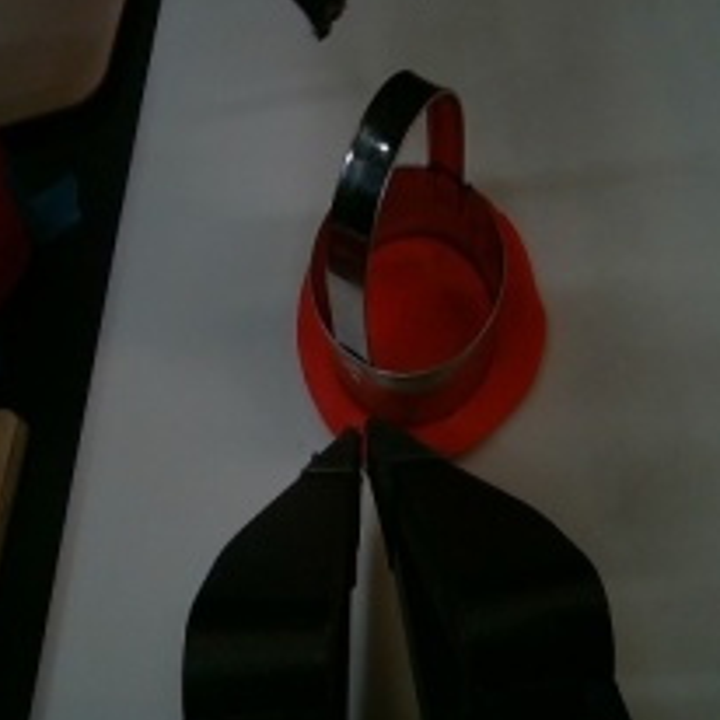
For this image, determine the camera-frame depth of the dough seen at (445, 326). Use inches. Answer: Roughly 6 in from the viewpoint.
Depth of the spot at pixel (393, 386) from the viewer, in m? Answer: The depth is 0.13 m.
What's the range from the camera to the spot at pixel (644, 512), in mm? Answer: Close to 145 mm.
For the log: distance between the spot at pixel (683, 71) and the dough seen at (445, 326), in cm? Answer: About 13 cm, straight-line.
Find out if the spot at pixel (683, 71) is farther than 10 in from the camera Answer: No.
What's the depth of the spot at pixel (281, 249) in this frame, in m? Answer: It's roughly 0.20 m from the lens.
